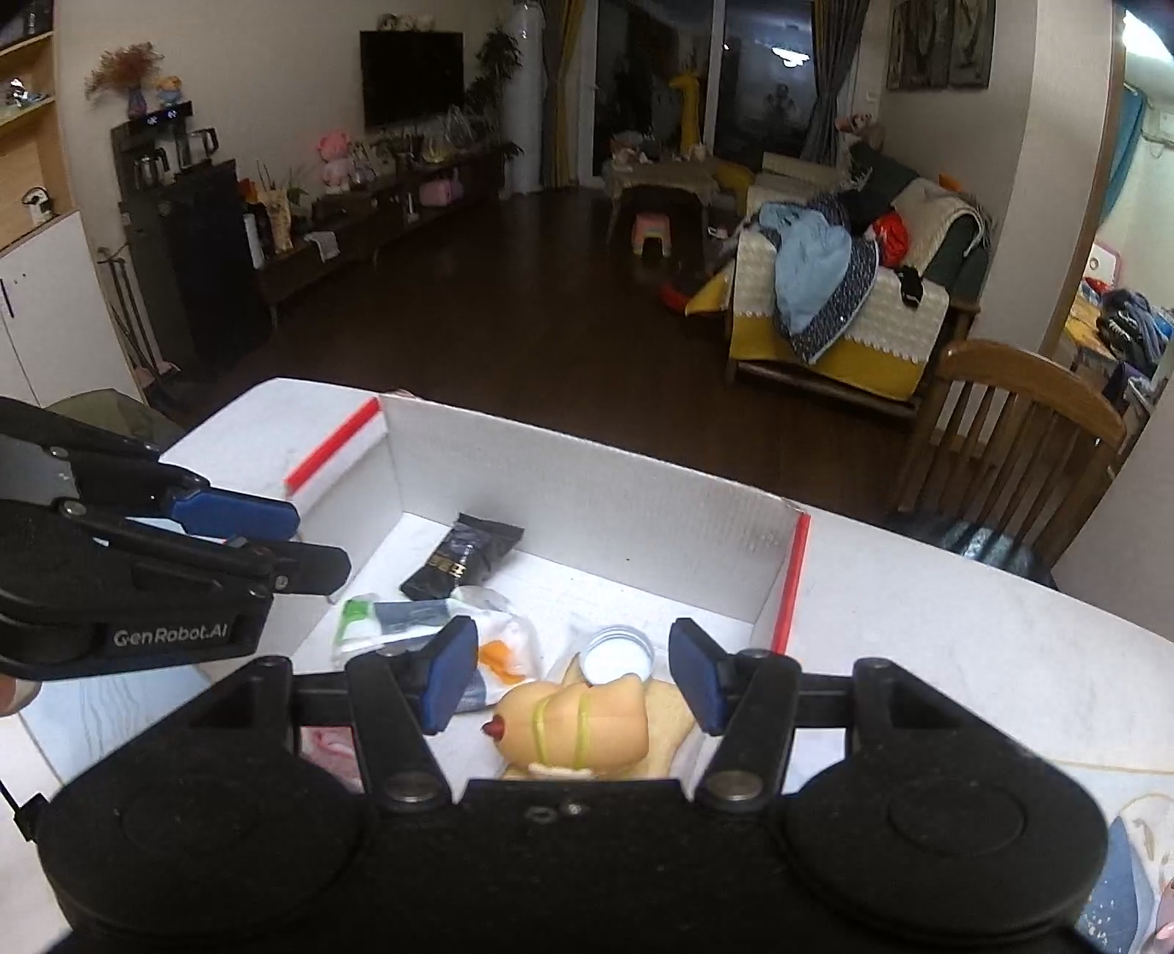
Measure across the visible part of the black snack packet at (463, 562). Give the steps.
Real span ~ 3.9 cm
Edge pixels: (439, 542), (485, 581)
Span in the image = sqrt((485 - 439)**2 + (581 - 542)**2) = 60 px
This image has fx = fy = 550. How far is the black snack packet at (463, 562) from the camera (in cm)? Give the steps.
Depth = focal length * real span / span in the image = 550 * 3.9 / 60 = 35.8 cm
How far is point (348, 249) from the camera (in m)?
2.538
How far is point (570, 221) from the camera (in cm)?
345.6
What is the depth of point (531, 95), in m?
3.523
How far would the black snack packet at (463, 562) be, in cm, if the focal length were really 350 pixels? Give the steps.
Depth = focal length * real span / span in the image = 350 * 3.9 / 60 = 22.8 cm
